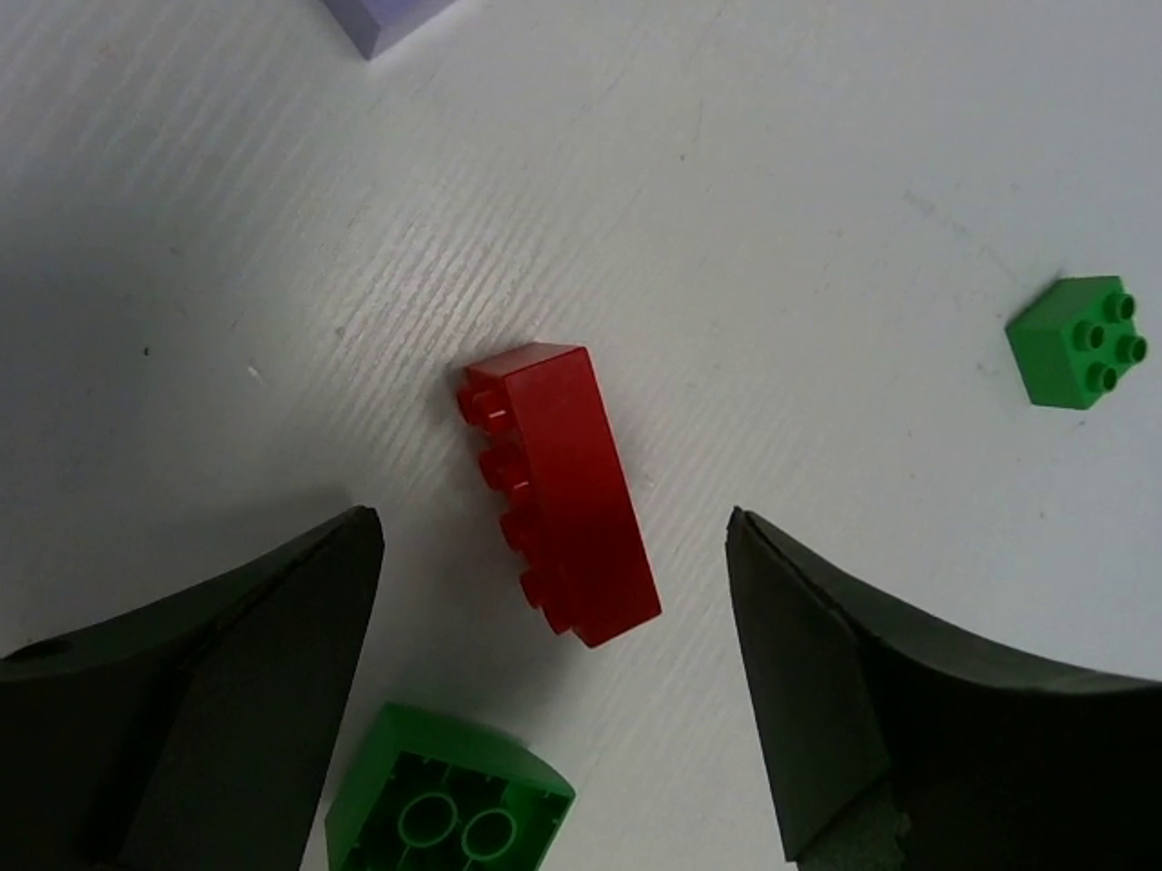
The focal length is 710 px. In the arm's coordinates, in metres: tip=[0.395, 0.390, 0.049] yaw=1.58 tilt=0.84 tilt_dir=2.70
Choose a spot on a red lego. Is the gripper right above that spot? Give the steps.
Red lego: pixel (534, 398)
Where the gripper would land: (551, 525)
Offset right in the picture ≈ -0.005 m
Offset up in the picture ≈ 0.027 m
Picture right, in the arm's axes = (cos(yaw), sin(yaw)) = (cos(1.58), sin(1.58)) = (-0.009, 1.000)
Picture up, in the arm's axes = (-sin(yaw), cos(yaw)) = (-1.000, -0.009)
Move = offset right · picture right + offset up · picture up = -0.005 · (-0.009, 1.000) + 0.027 · (-1.000, -0.009) = (-0.027, -0.005) m
Target = tip + move = (0.395, 0.390) + (-0.027, -0.005) = (0.368, 0.385) m
Length of the move = √((-0.027)² + (-0.005)²) = 0.027 m
Lined up (within 0.02 m)? 0.027 ≥ 0.02, so no
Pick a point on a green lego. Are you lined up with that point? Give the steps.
Green lego: pixel (1075, 340)
Where the gripper would land: (551, 525)
Offset right in the picture ≈ 0.180 m
Offset up in the picture ≈ 0.039 m
Picture right, in the arm's axes = (cos(yaw), sin(yaw)) = (cos(1.58), sin(1.58)) = (-0.009, 1.000)
Picture up, in the arm's axes = (-sin(yaw), cos(yaw)) = (-1.000, -0.009)
Move = offset right · picture right + offset up · picture up = 0.180 · (-0.009, 1.000) + 0.039 · (-1.000, -0.009) = (-0.041, 0.180) m
Target = tip + move = (0.395, 0.390) + (-0.041, 0.180) = (0.354, 0.570) m
Length of the move = √((-0.041)² + 0.180²) = 0.185 m
Lined up (within 0.02 m)? 0.185 ≥ 0.02, so no
